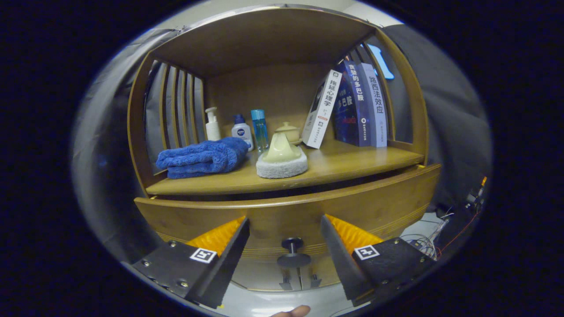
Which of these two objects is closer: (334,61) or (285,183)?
(285,183)

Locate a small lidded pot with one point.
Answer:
(289, 131)

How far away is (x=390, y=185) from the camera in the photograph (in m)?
0.131

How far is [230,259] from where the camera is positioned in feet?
0.243

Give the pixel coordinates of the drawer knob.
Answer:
(293, 254)

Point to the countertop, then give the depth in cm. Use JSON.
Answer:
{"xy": [352, 160], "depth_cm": 21.7}

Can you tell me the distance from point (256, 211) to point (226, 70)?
55.3cm

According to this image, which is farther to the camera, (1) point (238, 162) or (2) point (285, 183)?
(1) point (238, 162)

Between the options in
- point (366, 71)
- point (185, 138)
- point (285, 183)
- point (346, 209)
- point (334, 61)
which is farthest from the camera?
point (334, 61)

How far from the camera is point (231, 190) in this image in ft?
0.561

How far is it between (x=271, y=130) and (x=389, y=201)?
0.438m

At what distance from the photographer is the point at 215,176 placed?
0.215 metres

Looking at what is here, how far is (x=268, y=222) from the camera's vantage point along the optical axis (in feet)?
0.450

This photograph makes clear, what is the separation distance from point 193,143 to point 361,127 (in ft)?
1.531

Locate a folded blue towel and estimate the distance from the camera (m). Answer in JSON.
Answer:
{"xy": [202, 157], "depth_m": 0.210}

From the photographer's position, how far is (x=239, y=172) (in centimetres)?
22.8

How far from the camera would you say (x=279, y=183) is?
0.563ft

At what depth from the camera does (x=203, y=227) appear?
5.56 inches

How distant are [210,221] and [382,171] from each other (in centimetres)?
23.9

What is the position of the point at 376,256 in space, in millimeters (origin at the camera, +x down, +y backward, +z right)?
(62, -53, 53)

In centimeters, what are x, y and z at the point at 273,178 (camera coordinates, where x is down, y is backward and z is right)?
(2.0, -18.4, -1.5)
